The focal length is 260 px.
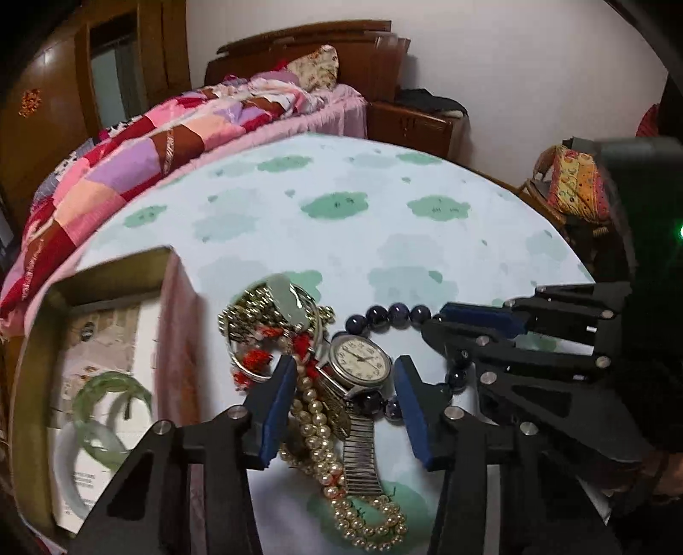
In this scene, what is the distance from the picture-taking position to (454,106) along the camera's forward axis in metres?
1.178

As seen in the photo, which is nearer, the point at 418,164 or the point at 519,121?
the point at 418,164

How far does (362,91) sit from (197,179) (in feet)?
5.065

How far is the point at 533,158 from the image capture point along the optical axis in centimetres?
122.1

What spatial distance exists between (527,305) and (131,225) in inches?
15.06

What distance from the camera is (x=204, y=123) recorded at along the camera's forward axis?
740 mm

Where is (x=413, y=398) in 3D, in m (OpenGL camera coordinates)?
(0.025, -0.037, -0.087)

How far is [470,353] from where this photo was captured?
11.8 centimetres

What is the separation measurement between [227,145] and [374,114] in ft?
3.088

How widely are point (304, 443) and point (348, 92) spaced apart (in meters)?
1.766

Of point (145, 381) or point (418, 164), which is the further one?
point (418, 164)

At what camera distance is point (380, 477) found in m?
0.108

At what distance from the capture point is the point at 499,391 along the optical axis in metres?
0.081

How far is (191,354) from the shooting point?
0.141 metres

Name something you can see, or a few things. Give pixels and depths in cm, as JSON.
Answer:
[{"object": "wristwatch", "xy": [361, 361], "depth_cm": 13.1}]

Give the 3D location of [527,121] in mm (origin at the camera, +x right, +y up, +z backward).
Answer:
(1150, 1090, -1073)

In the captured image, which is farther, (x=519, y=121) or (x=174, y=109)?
(x=519, y=121)

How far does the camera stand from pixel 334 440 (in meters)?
0.117
